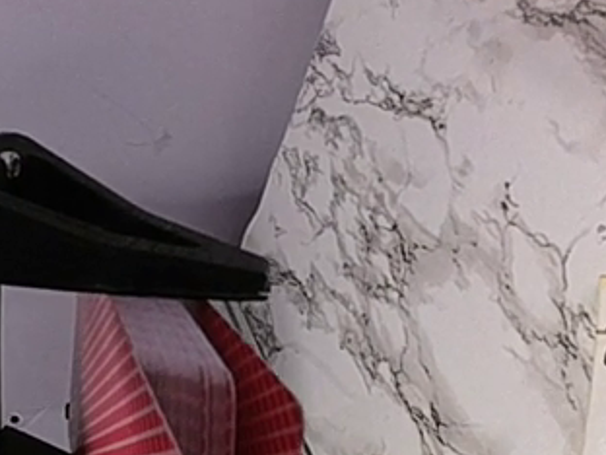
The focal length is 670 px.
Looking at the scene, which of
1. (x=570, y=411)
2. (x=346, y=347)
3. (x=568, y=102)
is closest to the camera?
(x=570, y=411)

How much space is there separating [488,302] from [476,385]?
0.041 metres

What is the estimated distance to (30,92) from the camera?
19.86 inches

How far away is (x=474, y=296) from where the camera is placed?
32.9 centimetres

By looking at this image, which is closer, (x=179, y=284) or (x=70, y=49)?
(x=179, y=284)

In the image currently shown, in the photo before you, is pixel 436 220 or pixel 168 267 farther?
pixel 436 220

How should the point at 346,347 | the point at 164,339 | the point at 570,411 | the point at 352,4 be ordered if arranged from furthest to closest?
the point at 352,4 → the point at 346,347 → the point at 570,411 → the point at 164,339

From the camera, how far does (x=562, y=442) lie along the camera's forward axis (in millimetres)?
264

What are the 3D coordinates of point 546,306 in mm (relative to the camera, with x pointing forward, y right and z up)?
(286, 110, -34)

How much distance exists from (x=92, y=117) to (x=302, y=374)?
0.890 ft

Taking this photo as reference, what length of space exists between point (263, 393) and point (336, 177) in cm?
37.5

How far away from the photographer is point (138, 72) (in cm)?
52.7

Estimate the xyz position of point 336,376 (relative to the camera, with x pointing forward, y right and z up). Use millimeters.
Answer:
(426, 23, -95)

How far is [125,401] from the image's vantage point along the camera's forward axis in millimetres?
100

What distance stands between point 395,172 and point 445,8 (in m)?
0.103

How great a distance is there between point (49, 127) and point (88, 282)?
456 mm

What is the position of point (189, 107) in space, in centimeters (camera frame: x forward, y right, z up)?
(55.9, -9.5, 10.2)

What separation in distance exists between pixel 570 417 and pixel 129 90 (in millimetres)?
419

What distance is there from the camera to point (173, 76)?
1.770ft

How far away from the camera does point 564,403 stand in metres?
0.267

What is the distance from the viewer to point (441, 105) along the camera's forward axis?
37.0cm

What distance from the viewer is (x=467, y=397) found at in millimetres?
322

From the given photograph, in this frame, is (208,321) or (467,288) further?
(467,288)
